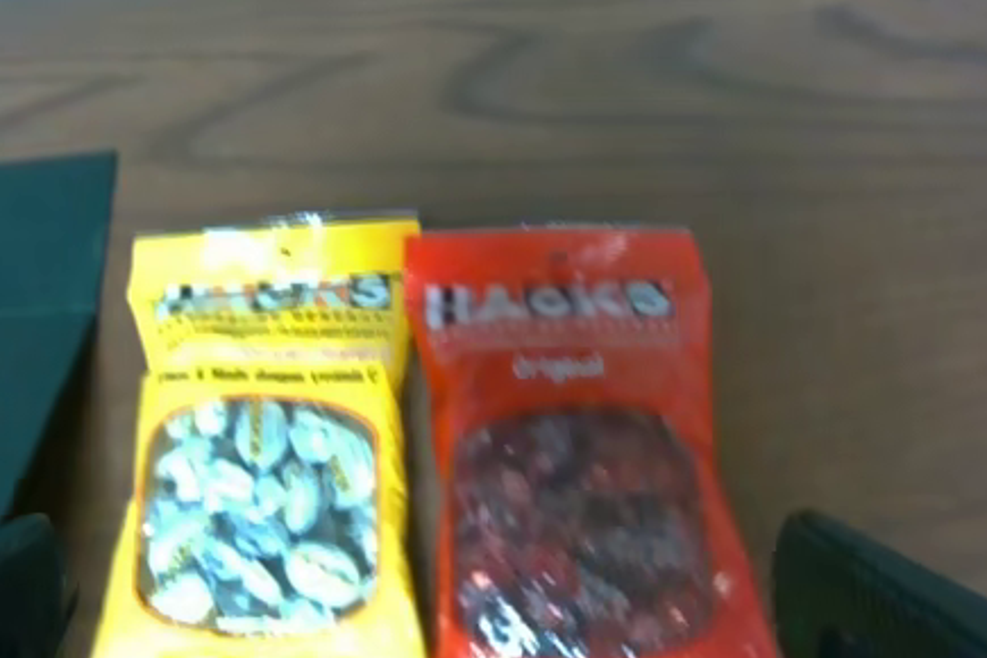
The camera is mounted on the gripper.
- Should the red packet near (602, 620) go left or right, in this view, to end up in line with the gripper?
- left
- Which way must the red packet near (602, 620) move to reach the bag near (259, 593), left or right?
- left
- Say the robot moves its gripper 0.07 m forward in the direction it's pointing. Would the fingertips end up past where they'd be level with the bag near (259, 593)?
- no
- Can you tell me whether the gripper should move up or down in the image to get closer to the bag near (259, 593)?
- down
